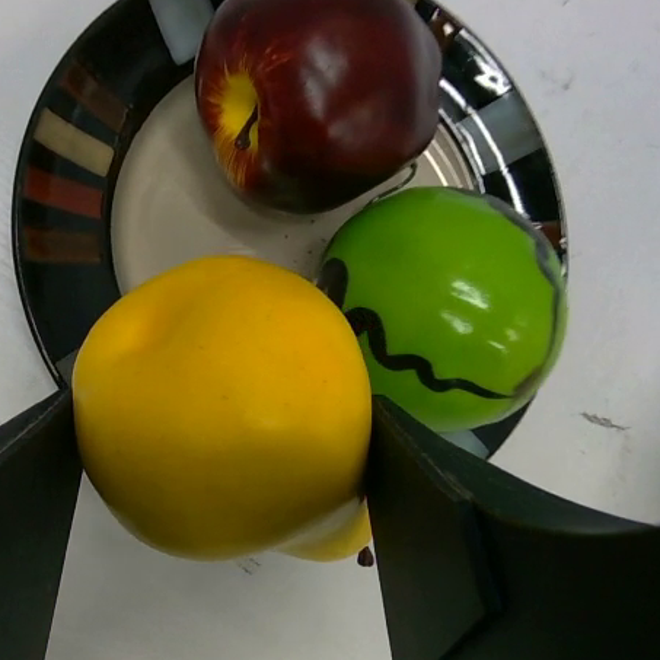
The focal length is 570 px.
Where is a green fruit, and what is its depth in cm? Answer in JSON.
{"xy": [448, 308], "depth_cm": 16.0}
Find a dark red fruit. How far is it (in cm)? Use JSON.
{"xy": [319, 83], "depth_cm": 16.2}
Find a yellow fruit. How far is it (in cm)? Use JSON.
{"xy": [223, 404], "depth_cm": 10.6}
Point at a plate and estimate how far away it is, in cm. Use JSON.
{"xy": [56, 198], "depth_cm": 19.5}
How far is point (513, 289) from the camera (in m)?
0.160
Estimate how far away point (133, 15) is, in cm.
20.5
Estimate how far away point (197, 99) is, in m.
0.192
